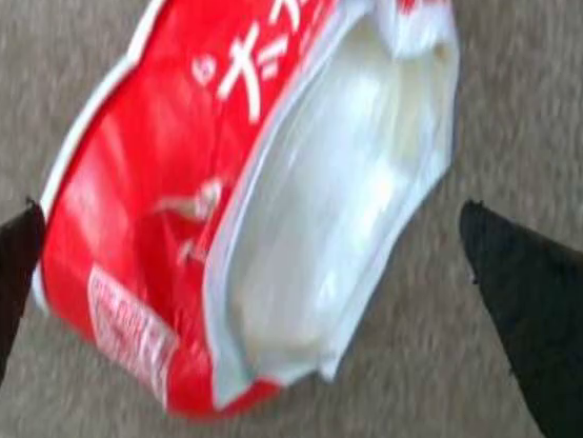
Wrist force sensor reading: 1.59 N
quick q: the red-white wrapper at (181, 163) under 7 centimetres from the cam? no
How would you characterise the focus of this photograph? The photograph is noticeably blurry, with soft edges and lettering that is difficult to read.
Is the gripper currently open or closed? It is open.
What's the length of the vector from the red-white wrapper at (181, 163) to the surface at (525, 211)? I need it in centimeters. around 11.2 centimetres
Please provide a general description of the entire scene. A crumpled red and white package with white lettering lies on a brownish-grey, textured surface. One side of the package shows a pale, shiny interior or panel. Dark gripper fingers are visible at the left and right edges of the view.
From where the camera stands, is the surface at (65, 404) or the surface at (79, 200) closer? the surface at (79, 200)
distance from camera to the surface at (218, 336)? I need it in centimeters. around 14.0 centimetres
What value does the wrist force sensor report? 1.59 N
